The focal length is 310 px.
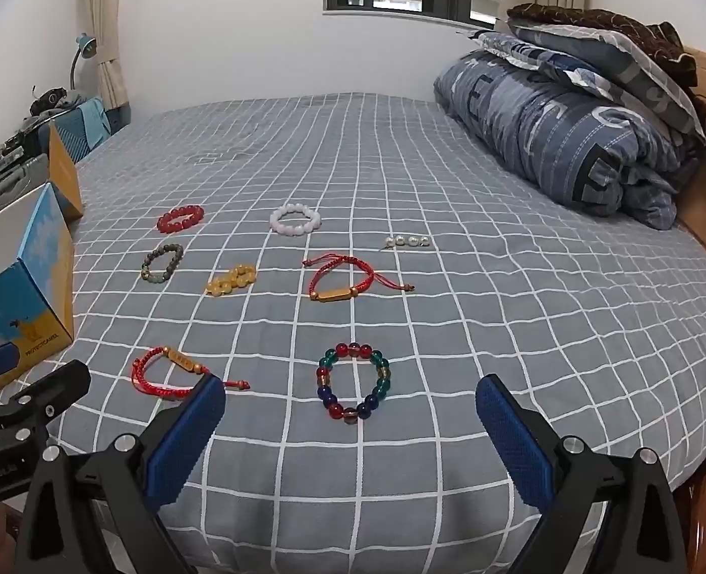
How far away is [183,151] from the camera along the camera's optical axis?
0.757 m

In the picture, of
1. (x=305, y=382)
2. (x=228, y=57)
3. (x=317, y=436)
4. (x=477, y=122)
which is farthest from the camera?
(x=228, y=57)

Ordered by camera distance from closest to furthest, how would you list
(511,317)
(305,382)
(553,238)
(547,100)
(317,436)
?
1. (317,436)
2. (305,382)
3. (511,317)
4. (553,238)
5. (547,100)

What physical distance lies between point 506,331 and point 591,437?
0.128 m

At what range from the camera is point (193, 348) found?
233 millimetres

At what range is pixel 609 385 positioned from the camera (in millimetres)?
195

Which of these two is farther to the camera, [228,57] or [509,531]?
[228,57]

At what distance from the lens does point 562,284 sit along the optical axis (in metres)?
0.304

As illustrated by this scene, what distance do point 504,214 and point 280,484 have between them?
0.449 m

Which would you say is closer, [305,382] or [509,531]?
[509,531]

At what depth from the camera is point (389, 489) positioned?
0.510 ft

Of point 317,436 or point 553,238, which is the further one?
point 553,238

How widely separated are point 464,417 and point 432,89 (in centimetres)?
128.4

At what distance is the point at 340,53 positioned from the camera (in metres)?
0.977

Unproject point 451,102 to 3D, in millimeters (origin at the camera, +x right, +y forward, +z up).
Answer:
(348, 925, 656)

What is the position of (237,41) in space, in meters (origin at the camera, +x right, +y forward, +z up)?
(-0.474, 0.912, 1.008)

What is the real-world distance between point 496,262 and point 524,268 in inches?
1.40

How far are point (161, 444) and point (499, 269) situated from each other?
1.143 ft

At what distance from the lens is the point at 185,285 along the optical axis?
0.963 feet

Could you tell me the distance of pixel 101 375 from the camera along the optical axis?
0.193 m

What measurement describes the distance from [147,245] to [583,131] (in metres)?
0.726

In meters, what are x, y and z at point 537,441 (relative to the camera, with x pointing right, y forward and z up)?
(0.051, 0.067, -0.043)

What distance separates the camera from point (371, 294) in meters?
0.293
